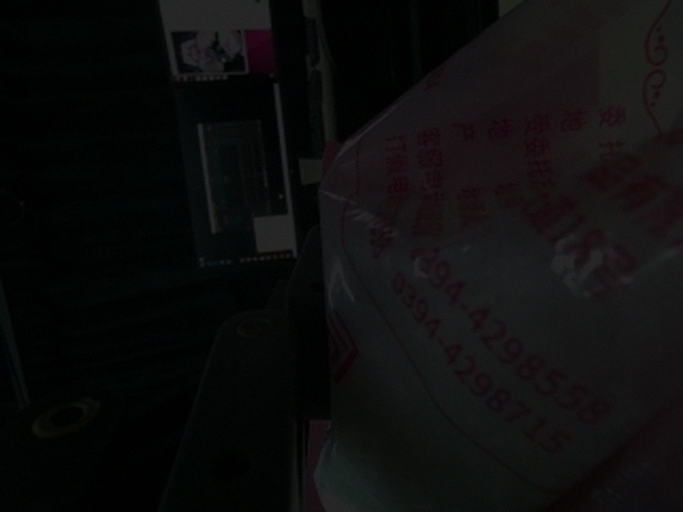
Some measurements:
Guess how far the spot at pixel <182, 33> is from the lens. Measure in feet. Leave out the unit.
6.9

